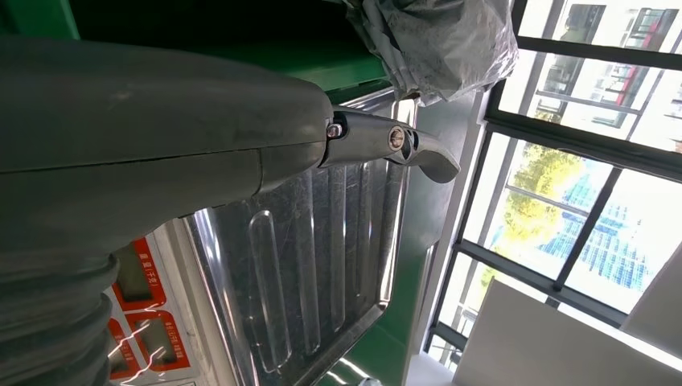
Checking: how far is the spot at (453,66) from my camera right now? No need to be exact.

22 cm

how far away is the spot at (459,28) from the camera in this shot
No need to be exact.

21 cm

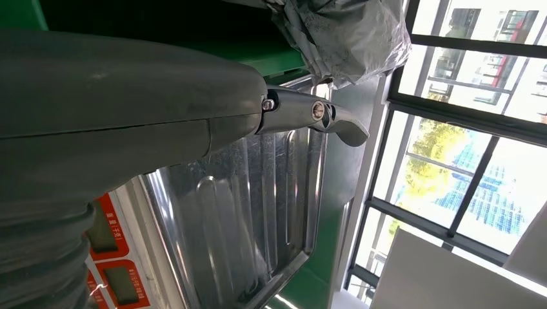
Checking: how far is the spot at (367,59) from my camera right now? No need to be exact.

22 cm

